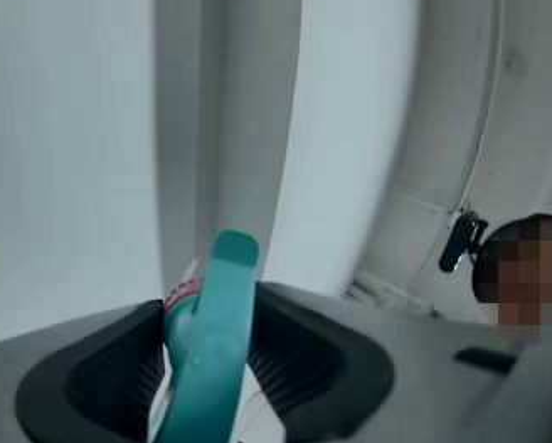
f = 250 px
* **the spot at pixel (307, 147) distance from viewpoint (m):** 0.463
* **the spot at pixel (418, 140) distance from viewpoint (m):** 1.707
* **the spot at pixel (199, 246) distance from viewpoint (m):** 0.603
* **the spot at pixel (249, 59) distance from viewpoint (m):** 0.375
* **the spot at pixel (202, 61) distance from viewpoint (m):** 0.370
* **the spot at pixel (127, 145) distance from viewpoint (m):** 0.330
